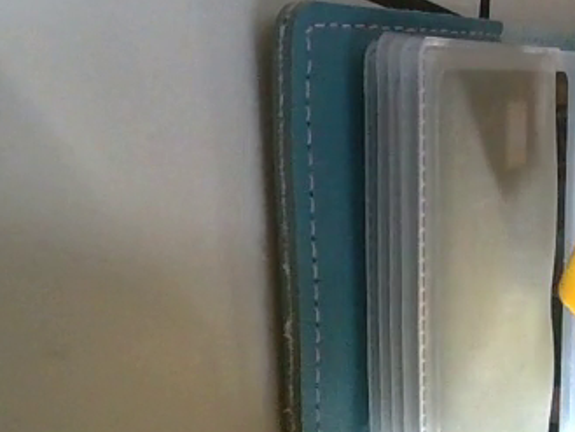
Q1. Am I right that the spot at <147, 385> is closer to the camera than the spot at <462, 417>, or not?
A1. yep

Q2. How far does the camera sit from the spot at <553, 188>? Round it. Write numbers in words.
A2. thirteen centimetres

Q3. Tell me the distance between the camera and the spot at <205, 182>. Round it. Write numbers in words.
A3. eight centimetres

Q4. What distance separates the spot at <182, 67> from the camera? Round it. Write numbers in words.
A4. eight centimetres

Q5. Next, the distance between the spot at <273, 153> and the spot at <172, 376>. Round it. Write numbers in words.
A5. three centimetres

